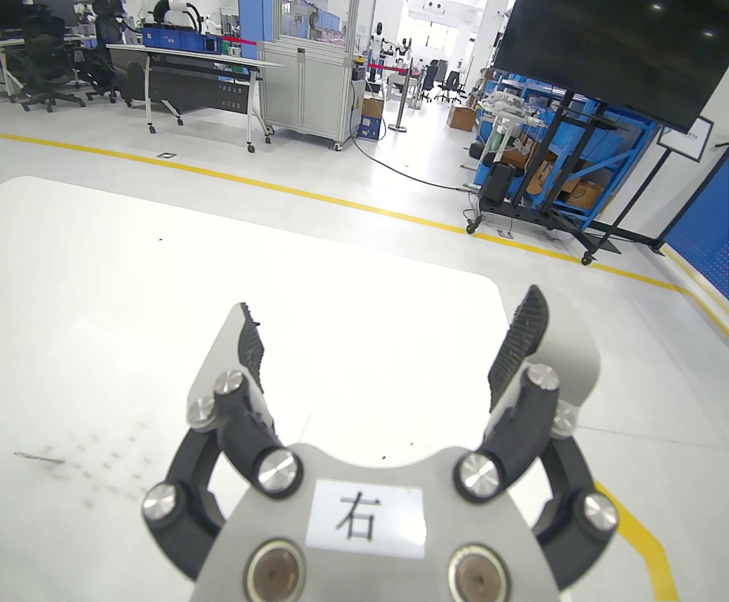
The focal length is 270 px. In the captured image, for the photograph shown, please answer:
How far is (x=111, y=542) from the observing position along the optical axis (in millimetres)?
175

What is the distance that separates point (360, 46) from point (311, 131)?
98.6 cm

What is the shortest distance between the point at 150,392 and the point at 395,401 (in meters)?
0.259

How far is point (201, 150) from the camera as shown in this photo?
2.408 metres

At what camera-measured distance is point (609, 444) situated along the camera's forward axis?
0.995 metres

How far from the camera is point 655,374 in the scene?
129.4 cm

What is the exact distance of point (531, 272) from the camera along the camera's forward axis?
1781mm

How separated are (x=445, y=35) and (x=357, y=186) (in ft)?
17.792

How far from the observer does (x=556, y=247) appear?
82.59 inches

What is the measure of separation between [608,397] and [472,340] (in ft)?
4.229

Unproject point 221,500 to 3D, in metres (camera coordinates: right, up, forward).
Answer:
(-0.118, -0.177, 0.205)

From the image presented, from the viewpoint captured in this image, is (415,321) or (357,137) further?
(357,137)

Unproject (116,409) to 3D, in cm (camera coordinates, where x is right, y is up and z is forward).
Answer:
(-24.4, -12.3, 24.3)

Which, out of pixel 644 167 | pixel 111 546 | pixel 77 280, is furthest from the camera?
pixel 644 167

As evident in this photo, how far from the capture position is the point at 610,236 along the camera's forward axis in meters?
2.454

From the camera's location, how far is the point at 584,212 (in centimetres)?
243.3

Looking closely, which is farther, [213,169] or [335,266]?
[213,169]

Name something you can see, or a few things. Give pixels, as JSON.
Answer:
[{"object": "key", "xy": [37, 455]}]
